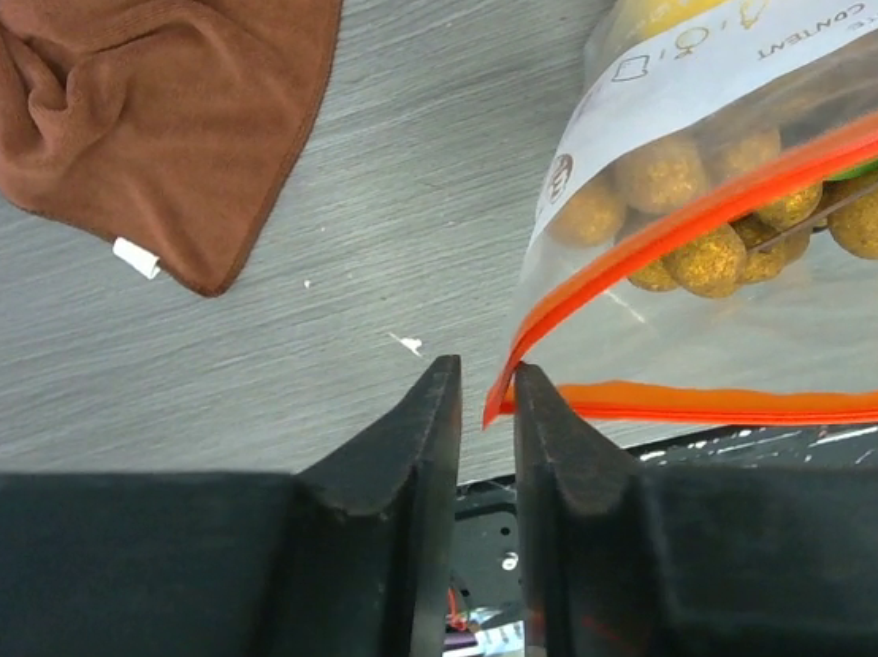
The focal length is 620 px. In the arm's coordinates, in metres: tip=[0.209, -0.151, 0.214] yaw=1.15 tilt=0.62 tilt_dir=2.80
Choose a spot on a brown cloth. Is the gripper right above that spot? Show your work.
Brown cloth: pixel (160, 48)
Going straight down, the gripper lands at: (506, 238)
Gap right in the image ≈ -0.178 m
Gap up in the image ≈ 0.097 m
Image right, in the arm's axes = (cos(yaw), sin(yaw)) = (cos(1.15), sin(1.15)) = (0.408, 0.913)
Image up, in the arm's axes = (-sin(yaw), cos(yaw)) = (-0.913, 0.408)
Move = gap right × image right + gap up × image up = -0.178 × (0.408, 0.913) + 0.097 × (-0.913, 0.408) = (-0.161, -0.123) m
New position = tip + move = (0.209, -0.151) + (-0.161, -0.123) = (0.048, -0.274) m
Distance to move = √((-0.161)² + (-0.123)²) = 0.203 m
Lined up (within 0.02 m)? 0.203 ≥ 0.02, so no
